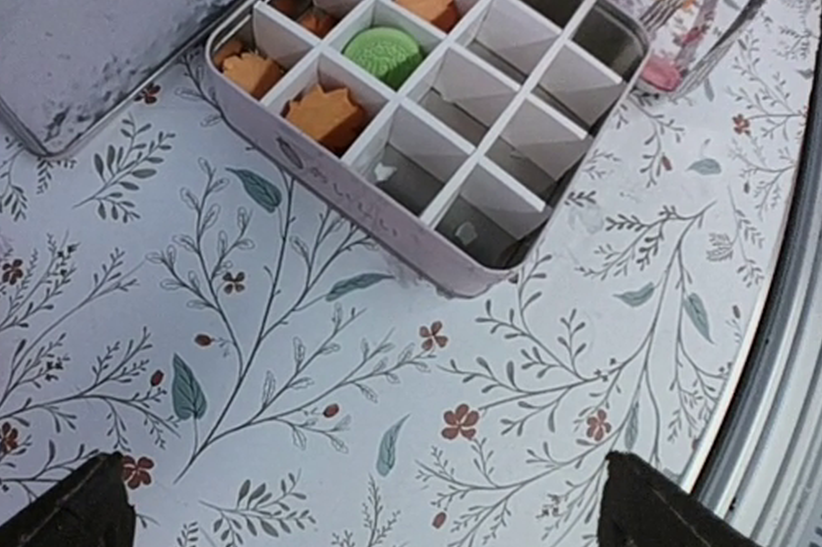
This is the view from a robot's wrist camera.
**Question:** Which side of the green cookie, left or right from the camera's view, can a gripper come in from sideways with no risk of bumping the lid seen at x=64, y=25?
**Answer:** right

**Question:** Which side of the image has the lid in it, right or left?
**Answer:** left

